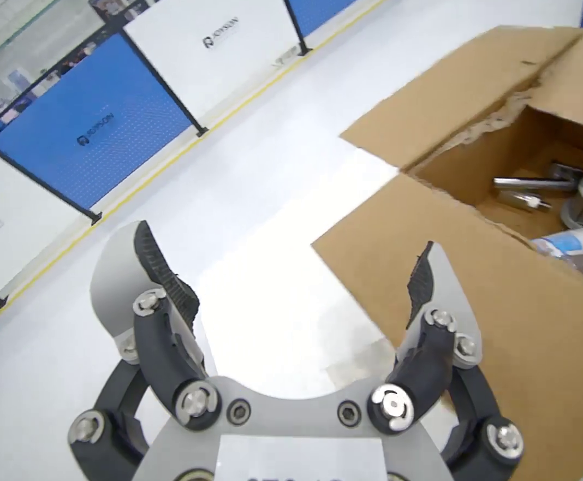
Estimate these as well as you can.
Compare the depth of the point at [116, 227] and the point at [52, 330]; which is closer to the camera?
point at [52, 330]

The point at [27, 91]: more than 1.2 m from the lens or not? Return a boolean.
true

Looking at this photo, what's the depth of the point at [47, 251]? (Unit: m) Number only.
2.58

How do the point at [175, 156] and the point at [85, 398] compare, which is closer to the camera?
point at [85, 398]

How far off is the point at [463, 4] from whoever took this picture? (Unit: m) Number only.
2.10

